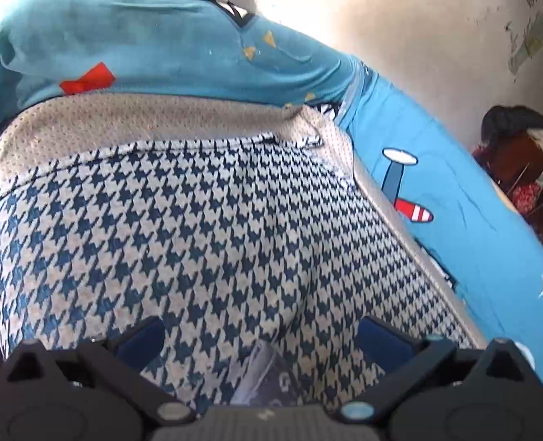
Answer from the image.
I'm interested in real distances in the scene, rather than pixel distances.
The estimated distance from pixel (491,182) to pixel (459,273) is 0.171 metres.
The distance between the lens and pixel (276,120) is 0.485 metres.
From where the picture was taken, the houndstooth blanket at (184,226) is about 0.276 metres away.
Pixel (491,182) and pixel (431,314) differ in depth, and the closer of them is pixel (431,314).
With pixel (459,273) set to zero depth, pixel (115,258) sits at -0.229 metres.
